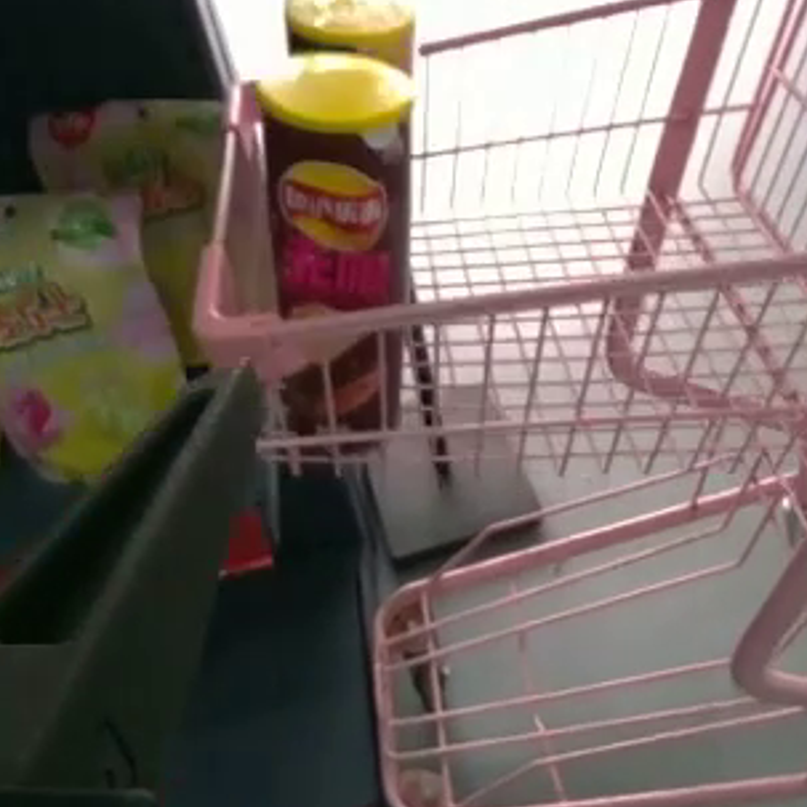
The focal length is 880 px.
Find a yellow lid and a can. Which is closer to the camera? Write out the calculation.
Yellow lid: at (342, 91), depth ≈ 37.4 cm
Can: at (342, 19), depth ≈ 44.3 cm
Depths: 37.4 < 44.3
Closer: yellow lid
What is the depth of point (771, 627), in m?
0.600
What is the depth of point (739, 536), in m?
1.205
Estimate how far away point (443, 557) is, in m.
1.211
